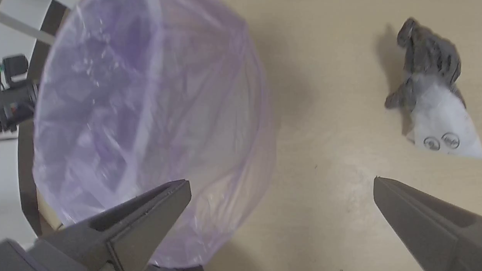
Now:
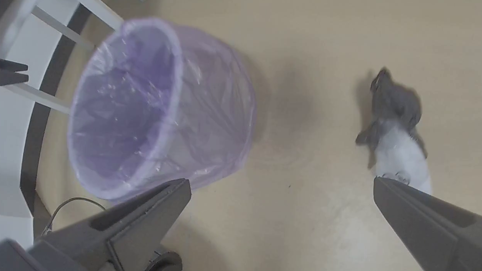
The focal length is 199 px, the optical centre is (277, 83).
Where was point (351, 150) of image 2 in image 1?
[381, 116]
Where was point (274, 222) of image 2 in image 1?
[303, 211]
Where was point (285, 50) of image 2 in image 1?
[288, 11]
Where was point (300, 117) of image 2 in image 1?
[317, 85]
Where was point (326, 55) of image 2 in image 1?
[336, 12]
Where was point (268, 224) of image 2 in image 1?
[297, 214]
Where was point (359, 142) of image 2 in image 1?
[389, 106]
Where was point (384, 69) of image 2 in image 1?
[411, 20]
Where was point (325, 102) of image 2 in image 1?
[344, 65]
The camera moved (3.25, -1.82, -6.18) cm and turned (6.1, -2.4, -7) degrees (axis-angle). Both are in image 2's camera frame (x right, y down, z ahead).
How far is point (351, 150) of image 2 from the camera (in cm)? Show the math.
Same point in image 1: (381, 116)
Lens distortion: too large to triangulate
Depth by eye ≈ 33.9 cm
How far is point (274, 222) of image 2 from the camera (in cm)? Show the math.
Same point in image 1: (303, 211)
Lens distortion: too large to triangulate
Depth by eye ≈ 32.0 cm
